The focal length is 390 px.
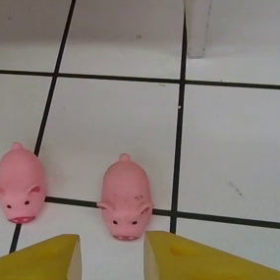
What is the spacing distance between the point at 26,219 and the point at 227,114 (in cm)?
15.5

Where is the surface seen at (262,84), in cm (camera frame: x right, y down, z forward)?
(9.0, -4.1, 29.2)

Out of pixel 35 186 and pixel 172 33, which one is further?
pixel 172 33

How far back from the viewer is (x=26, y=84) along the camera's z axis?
0.988 ft

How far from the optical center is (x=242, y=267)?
0.243 feet

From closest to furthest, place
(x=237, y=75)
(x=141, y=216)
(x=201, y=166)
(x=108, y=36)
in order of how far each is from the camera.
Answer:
(x=141, y=216) → (x=201, y=166) → (x=237, y=75) → (x=108, y=36)

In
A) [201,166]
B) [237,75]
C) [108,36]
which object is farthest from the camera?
[108,36]

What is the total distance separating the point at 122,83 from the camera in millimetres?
298

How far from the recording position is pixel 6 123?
0.287 meters

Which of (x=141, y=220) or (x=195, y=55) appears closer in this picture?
(x=141, y=220)

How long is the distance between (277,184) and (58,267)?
214 mm

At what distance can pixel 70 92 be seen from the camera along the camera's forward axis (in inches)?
11.66

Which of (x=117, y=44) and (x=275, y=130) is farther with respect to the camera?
(x=117, y=44)

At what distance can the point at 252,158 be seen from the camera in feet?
0.881

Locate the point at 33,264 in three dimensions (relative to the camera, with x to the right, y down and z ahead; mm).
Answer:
(-20, 24, 74)

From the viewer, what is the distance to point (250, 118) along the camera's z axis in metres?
0.281

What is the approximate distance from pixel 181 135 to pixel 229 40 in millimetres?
92

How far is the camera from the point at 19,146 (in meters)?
0.254

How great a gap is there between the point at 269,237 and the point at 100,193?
10.6 cm

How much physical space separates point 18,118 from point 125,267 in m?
0.134

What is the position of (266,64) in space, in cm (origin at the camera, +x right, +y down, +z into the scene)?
(9.5, -5.7, 29.9)

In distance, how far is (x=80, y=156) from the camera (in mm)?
274

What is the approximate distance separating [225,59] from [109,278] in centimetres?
17.9
